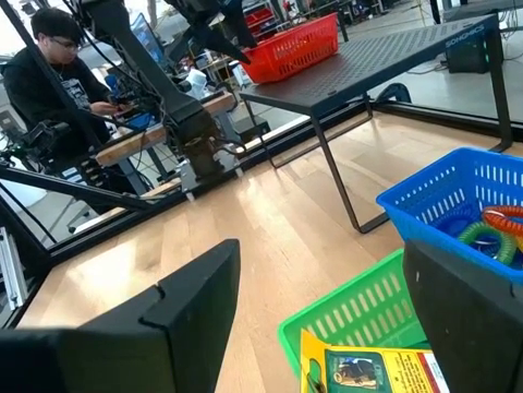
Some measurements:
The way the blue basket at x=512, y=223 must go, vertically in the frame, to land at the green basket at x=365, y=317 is down.
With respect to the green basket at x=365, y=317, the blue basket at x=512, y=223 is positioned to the right in the frame.
